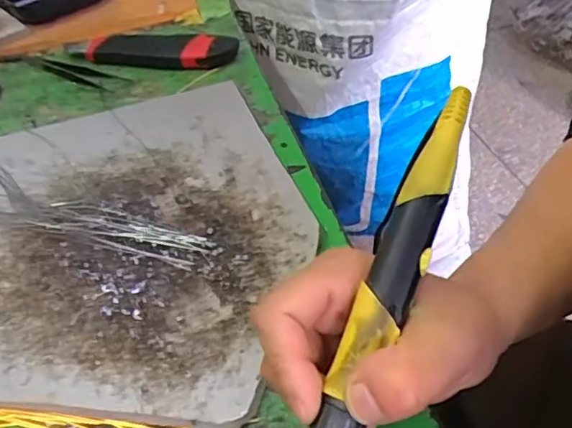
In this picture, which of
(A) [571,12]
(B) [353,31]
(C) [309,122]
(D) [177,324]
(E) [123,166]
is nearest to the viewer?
(D) [177,324]

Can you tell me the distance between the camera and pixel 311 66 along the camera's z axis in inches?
25.02

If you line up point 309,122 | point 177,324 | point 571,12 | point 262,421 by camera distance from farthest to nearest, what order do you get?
point 571,12 > point 309,122 > point 177,324 > point 262,421

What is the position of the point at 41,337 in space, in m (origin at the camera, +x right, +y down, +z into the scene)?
(-0.125, 0.064, 0.288)

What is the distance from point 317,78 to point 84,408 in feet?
1.545

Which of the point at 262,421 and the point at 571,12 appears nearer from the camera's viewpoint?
the point at 262,421

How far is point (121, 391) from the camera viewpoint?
10.31 inches

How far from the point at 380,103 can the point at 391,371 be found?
0.544 m

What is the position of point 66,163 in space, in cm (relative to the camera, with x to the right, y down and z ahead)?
(-15.6, -3.6, 39.9)

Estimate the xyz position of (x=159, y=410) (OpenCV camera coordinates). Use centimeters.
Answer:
(-5.7, 8.9, 25.3)

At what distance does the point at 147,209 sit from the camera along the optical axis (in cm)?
35.0

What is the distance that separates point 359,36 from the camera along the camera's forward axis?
0.589 meters

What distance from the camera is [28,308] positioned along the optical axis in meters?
0.302

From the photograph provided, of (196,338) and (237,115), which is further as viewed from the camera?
(237,115)

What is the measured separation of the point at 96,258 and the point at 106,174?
8.0 cm

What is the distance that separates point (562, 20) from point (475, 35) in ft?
3.928

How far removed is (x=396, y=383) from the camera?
179 millimetres

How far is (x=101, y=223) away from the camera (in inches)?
13.37

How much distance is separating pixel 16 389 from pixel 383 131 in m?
0.534

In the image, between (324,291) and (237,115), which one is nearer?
(324,291)

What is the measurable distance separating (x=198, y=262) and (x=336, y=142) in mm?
426

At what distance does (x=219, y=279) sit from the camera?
0.997 feet

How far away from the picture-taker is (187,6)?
0.593m
